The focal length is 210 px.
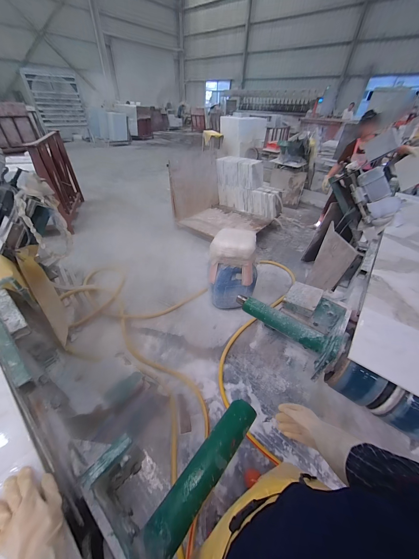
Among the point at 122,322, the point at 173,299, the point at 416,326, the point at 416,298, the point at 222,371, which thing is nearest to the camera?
the point at 416,326

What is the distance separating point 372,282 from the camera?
3.351 feet

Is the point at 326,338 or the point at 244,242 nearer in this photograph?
the point at 326,338

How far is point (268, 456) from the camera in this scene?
1076mm

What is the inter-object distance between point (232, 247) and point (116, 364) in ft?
3.296

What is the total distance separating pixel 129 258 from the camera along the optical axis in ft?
7.657

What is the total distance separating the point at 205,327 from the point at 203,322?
0.043 metres

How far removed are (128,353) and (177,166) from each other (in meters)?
1.967

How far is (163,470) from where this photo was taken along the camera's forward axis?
1018 millimetres

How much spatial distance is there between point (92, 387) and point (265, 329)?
127.8 centimetres

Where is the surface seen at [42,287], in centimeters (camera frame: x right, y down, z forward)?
(-97.7, 4.7, 120.4)

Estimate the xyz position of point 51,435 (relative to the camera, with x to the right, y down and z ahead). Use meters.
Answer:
(-0.489, 0.481, 0.638)

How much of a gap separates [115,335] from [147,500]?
3.148ft

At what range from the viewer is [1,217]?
1.059 meters

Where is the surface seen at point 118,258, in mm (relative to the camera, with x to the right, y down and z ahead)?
(-1035, -241, 2333)

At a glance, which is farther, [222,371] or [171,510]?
[222,371]

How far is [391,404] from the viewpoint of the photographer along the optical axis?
712 mm

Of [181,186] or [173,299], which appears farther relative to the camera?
[181,186]

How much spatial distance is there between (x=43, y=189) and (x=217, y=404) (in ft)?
5.004

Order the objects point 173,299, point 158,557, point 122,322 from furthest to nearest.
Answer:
point 173,299 > point 122,322 > point 158,557

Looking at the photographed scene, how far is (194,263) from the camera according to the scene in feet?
7.236

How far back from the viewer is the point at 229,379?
1402 mm

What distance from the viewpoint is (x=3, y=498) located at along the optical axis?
0.418 metres
